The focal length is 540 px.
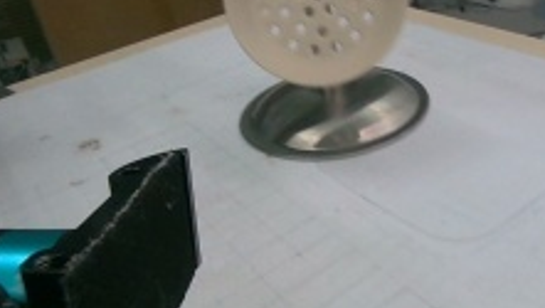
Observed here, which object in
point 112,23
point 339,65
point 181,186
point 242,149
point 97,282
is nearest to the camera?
point 97,282

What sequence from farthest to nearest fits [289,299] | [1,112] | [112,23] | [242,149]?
[112,23] → [1,112] → [242,149] → [289,299]

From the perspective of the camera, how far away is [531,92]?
1.253ft

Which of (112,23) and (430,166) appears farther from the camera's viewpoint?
(112,23)

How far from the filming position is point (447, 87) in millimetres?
413

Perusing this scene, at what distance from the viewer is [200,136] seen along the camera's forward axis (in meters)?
0.42

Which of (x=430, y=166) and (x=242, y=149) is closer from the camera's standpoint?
(x=430, y=166)

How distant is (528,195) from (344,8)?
15.4cm

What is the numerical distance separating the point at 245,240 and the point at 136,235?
0.741 ft

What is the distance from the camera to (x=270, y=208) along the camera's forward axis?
0.33 m

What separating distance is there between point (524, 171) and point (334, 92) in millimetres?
156

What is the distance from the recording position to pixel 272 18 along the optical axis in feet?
1.09

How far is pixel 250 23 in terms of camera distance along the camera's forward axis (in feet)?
1.10

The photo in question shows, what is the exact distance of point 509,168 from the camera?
309mm

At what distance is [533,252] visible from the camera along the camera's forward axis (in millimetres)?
248

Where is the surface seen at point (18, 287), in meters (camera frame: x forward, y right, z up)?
(0.075, -0.032, -0.017)

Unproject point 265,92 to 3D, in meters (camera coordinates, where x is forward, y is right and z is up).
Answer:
(0.462, -0.005, 0.052)

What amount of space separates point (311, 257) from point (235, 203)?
75 millimetres

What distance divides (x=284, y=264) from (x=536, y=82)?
254 mm

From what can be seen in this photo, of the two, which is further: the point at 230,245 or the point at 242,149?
the point at 242,149

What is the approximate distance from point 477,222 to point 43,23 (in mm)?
1820

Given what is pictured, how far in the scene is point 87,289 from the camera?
0.234ft

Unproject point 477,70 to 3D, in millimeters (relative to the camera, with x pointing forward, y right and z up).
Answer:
(431, 172, 71)
